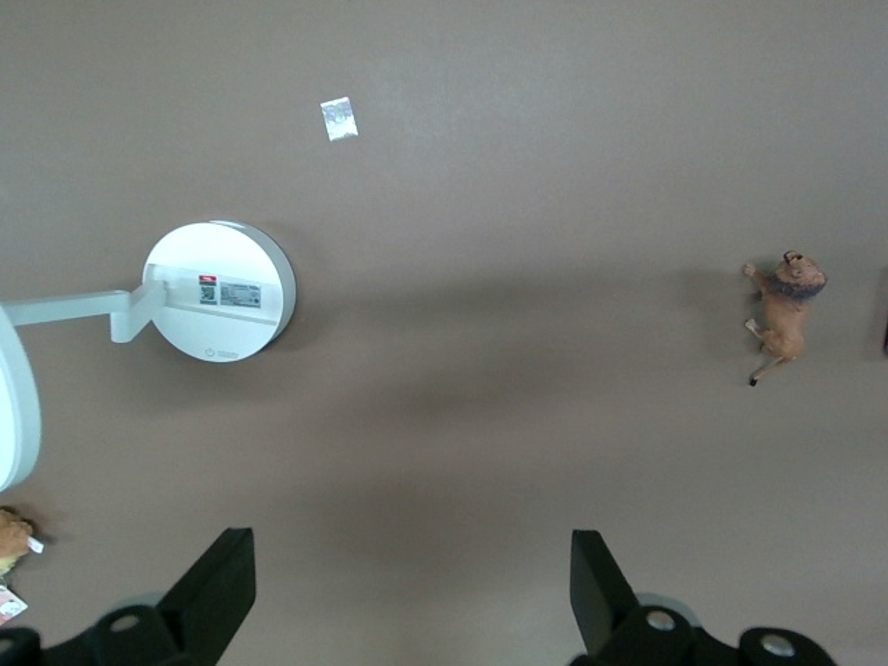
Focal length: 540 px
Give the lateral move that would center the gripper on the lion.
Right 27.7cm
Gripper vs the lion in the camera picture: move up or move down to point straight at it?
Up
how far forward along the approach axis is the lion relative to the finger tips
Roughly 26.6cm
